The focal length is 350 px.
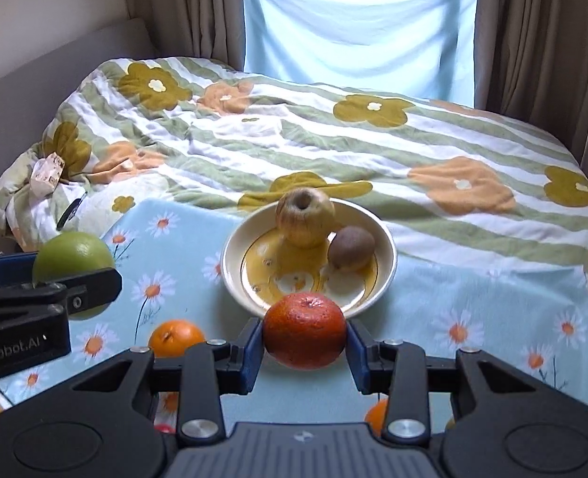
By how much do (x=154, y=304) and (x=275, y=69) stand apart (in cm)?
156.8

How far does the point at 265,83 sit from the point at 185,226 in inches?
39.05

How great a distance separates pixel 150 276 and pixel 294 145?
707 millimetres

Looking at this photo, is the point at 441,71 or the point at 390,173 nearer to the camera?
the point at 390,173

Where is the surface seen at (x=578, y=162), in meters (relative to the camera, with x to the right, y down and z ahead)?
(1.166, -0.319, 1.066)

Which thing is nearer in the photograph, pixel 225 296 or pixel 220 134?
pixel 225 296

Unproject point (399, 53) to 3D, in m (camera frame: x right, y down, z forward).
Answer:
(0.472, -0.842, 1.381)

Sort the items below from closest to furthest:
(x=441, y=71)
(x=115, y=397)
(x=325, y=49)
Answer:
(x=115, y=397), (x=441, y=71), (x=325, y=49)

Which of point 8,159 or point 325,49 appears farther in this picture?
point 325,49

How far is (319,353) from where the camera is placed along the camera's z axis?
128 mm

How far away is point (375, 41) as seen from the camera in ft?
4.542

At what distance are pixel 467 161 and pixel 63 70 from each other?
5.064ft

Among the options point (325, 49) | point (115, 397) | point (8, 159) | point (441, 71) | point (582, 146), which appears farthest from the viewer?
point (325, 49)

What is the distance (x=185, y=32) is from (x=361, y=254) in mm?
1605

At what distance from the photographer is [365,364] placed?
0.099m

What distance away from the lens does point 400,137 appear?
39.50 inches

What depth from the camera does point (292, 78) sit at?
64.80 inches

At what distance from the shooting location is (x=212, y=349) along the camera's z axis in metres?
0.099

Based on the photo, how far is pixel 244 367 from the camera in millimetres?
98

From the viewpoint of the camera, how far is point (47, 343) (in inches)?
3.63

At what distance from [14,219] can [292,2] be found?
1.474 metres

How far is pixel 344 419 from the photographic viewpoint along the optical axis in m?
0.286

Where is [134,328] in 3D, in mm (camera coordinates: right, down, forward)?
(-187, 103, 371)
